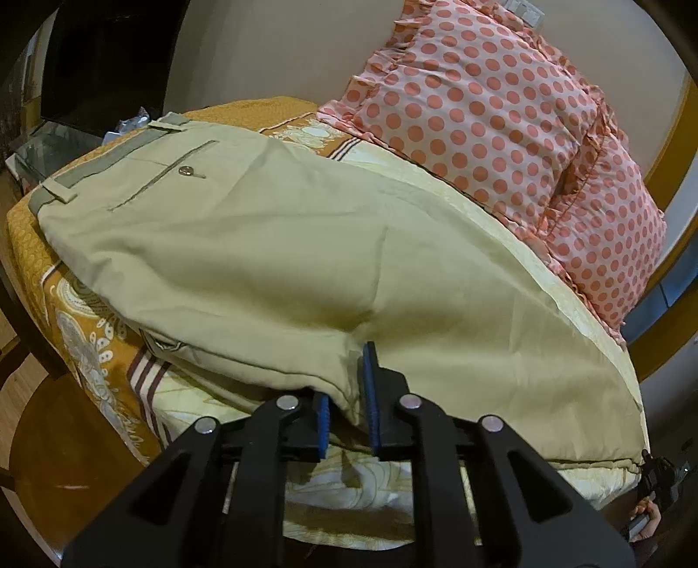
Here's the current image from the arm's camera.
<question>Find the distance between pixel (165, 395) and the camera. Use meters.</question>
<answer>~0.088 meters</answer>
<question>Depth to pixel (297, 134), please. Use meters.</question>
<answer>~0.320 meters</answer>
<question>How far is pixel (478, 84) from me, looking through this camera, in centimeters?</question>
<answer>~33.7 centimeters</answer>
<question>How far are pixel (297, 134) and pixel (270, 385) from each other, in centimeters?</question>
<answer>~33.6 centimeters</answer>
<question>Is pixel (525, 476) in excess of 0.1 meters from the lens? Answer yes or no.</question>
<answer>no</answer>
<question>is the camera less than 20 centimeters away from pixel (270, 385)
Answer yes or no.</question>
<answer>yes</answer>
